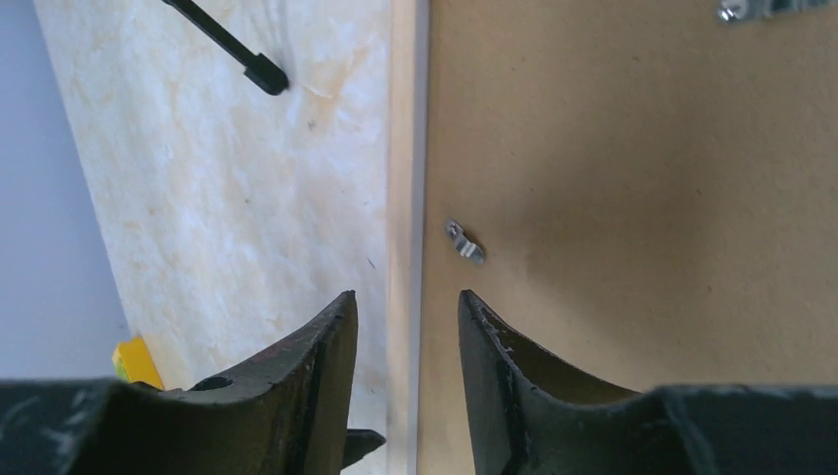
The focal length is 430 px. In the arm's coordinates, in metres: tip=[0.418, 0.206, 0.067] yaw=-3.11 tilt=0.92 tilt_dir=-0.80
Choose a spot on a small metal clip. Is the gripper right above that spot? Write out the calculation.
Small metal clip: at (464, 242)
Spot straight below the gripper: (483, 268)
Error right in the picture ≈ -0.008 m
Error up in the picture ≈ 0.010 m
Picture right, in the arm's axes = (cos(yaw), sin(yaw)) = (cos(-3.11), sin(-3.11)) = (-1.000, -0.032)
Picture up, in the arm's axes = (-sin(yaw), cos(yaw)) = (0.032, -1.000)
Move = error right * picture right + error up * picture up = -0.008 * (-1.000, -0.032) + 0.010 * (0.032, -1.000) = (0.008, -0.010) m
New position = tip + move = (0.418, 0.206) + (0.008, -0.010) = (0.426, 0.196) m
Length of the move = sqrt(0.008^2 + (-0.010)^2) = 0.013 m
Lined up (within 0.02 m)? 0.013 < 0.02, so yes
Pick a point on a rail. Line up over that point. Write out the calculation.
Rail: at (403, 148)
Spot straight below the gripper: (483, 268)
Error right in the picture ≈ -0.038 m
Error up in the picture ≈ 0.049 m
Picture right, in the arm's axes = (cos(yaw), sin(yaw)) = (cos(-3.11), sin(-3.11)) = (-1.000, -0.032)
Picture up, in the arm's axes = (-sin(yaw), cos(yaw)) = (0.032, -1.000)
Move = error right * picture right + error up * picture up = -0.038 * (-1.000, -0.032) + 0.049 * (0.032, -1.000) = (0.040, -0.048) m
New position = tip + move = (0.418, 0.206) + (0.040, -0.048) = (0.458, 0.158) m
Length of the move = sqrt(0.040^2 + (-0.048)^2) = 0.062 m
Already lined up (within 0.02 m)? 0.062 >= 0.02, so no
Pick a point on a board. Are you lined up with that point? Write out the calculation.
Board: at (632, 168)
Spot straight below the gripper: (483, 268)
Error right in the picture ≈ 0.055 m
Error up in the picture ≈ 0.045 m
Picture right, in the arm's axes = (cos(yaw), sin(yaw)) = (cos(-3.11), sin(-3.11)) = (-1.000, -0.032)
Picture up, in the arm's axes = (-sin(yaw), cos(yaw)) = (0.032, -1.000)
Move = error right * picture right + error up * picture up = 0.055 * (-1.000, -0.032) + 0.045 * (0.032, -1.000) = (-0.054, -0.047) m
New position = tip + move = (0.418, 0.206) + (-0.054, -0.047) = (0.364, 0.159) m
Length of the move = sqrt((-0.054)^2 + (-0.047)^2) = 0.072 m
Lined up (within 0.02 m)? 0.072 >= 0.02, so no
